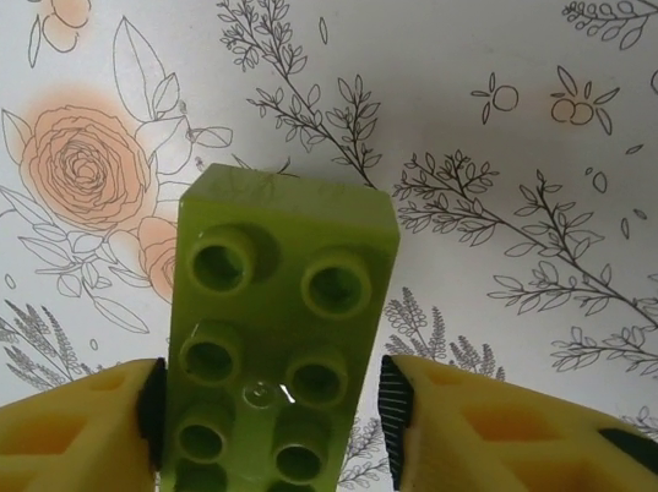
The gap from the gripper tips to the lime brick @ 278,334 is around 1.6 cm.
